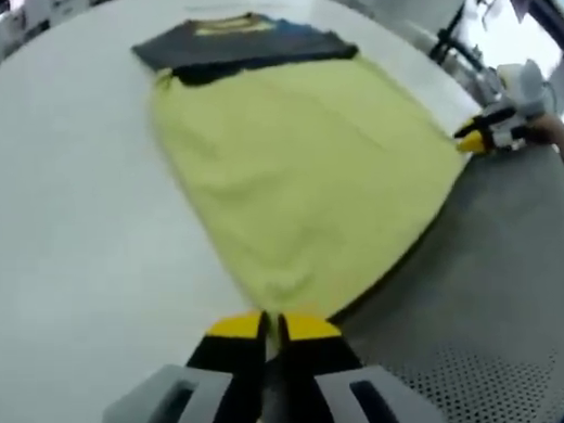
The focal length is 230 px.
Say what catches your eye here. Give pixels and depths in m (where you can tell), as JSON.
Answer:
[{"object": "white table", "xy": [46, 233]}, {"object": "shirt", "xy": [295, 168], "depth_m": 0.166}]

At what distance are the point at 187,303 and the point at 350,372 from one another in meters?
0.09

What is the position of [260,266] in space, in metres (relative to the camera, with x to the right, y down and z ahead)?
(-0.012, 0.032, 0.131)

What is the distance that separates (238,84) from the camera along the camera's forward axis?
0.21 metres

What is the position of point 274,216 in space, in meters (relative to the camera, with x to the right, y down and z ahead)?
(-0.004, 0.003, 0.148)

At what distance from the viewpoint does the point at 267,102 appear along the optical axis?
0.650 feet

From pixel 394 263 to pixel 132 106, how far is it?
0.26m

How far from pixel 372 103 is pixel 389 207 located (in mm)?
151

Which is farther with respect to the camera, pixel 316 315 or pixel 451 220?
pixel 451 220

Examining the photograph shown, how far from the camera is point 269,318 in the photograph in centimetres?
11.8

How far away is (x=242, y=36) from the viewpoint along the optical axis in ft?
0.88

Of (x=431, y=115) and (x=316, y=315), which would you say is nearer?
(x=316, y=315)

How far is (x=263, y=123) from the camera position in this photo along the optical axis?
6.99 inches

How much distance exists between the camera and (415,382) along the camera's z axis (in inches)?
4.74

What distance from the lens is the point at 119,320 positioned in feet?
0.32

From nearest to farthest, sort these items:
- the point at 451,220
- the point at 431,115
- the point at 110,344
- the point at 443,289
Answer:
the point at 110,344
the point at 443,289
the point at 451,220
the point at 431,115

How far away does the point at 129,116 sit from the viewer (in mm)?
163

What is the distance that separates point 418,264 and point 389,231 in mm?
46
